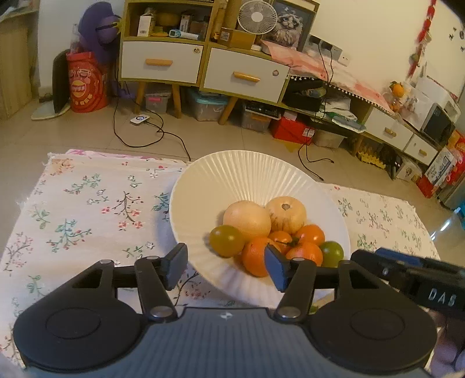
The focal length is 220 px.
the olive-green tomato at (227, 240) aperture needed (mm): 32
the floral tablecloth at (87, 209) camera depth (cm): 21
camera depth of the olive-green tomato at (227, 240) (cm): 19
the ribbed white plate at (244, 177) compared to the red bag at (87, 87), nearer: ribbed white plate
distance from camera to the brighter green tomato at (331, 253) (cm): 19
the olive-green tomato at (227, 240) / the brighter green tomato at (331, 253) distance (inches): 4
